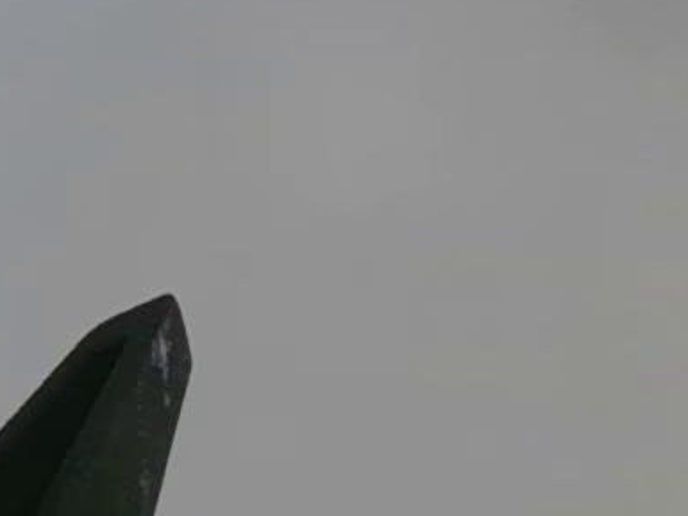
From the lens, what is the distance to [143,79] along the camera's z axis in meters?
0.34

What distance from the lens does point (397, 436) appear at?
23.1cm

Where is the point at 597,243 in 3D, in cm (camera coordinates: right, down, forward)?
(6.2, -0.3, 27.5)

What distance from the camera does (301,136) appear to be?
31.4 cm

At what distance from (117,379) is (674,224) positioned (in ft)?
0.66

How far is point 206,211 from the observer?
0.952 feet

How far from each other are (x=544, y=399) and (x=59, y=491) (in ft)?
0.52

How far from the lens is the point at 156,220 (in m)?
0.29

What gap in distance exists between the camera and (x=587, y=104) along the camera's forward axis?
0.32m

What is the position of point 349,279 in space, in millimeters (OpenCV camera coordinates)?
(2, 5, 269)

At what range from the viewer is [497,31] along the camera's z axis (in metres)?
0.36

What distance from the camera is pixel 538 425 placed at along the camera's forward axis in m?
0.23

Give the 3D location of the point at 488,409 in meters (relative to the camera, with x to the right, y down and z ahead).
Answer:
(0.030, 0.031, 0.235)

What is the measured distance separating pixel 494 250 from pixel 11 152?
127 millimetres

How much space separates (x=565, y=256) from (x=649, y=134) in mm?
60

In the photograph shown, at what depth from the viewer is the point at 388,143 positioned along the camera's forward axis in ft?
1.02

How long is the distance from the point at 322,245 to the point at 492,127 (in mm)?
66
